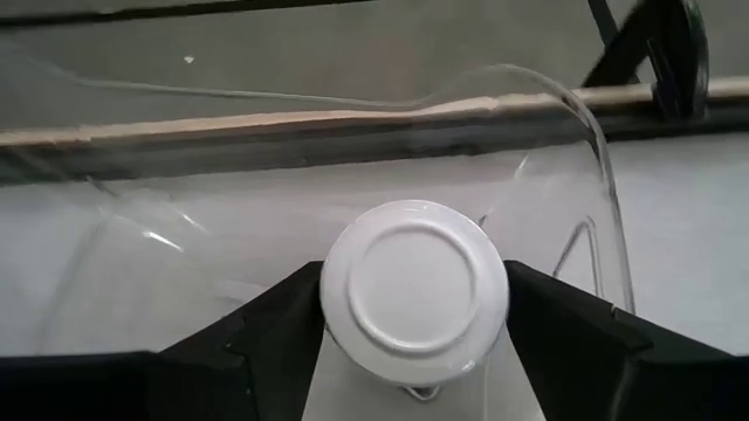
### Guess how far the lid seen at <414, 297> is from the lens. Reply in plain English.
Estimated at 8.9 cm.

